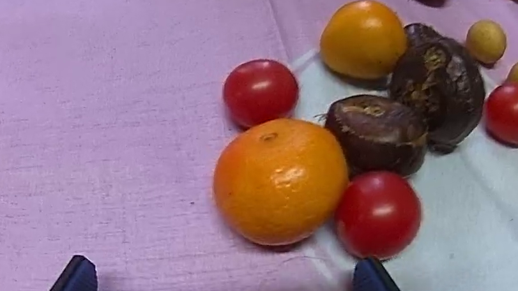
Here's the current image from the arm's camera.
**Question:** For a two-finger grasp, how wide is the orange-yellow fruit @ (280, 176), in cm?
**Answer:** I'd say 4 centimetres.

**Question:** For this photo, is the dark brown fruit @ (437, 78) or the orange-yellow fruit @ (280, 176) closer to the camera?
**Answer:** The closer one is the orange-yellow fruit.

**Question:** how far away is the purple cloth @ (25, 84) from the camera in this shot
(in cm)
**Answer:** Approximately 18 centimetres.

